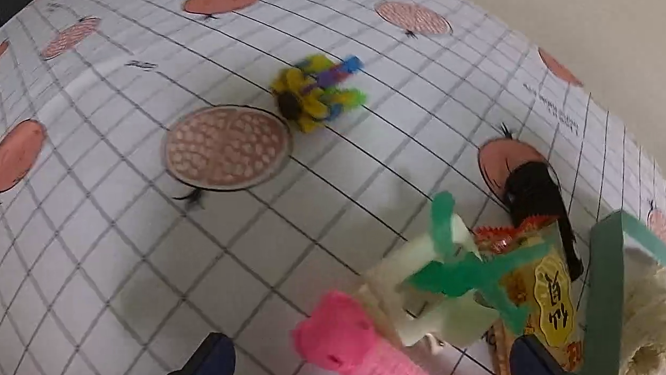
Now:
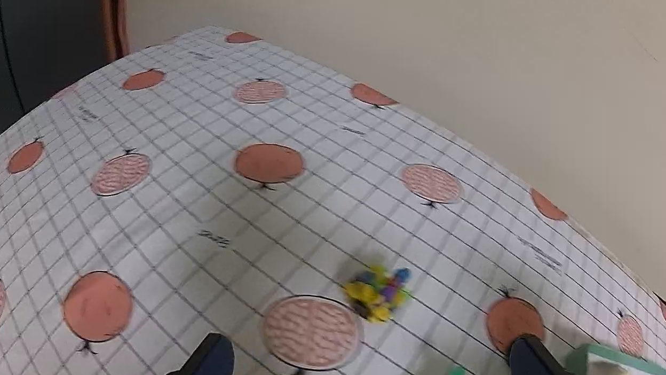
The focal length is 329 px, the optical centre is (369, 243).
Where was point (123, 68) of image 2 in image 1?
out of view
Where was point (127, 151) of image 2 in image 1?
[81, 20]
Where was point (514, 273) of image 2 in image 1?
[517, 114]
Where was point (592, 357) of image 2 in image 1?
[626, 240]
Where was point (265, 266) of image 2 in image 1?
[187, 82]
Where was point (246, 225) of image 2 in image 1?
[178, 49]
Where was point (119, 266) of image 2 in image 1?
[41, 110]
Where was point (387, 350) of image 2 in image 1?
[326, 169]
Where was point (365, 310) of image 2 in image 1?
[293, 104]
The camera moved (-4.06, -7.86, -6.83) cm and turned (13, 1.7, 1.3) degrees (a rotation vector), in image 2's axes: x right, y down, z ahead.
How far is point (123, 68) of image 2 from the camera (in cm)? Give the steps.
Same point in image 1: out of view, so can't triangulate
Depth by eye: about 36.9 cm
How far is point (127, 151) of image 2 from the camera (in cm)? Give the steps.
Same point in image 1: (81, 20)
Lens distortion: too large to triangulate
Depth by eye: about 27.8 cm
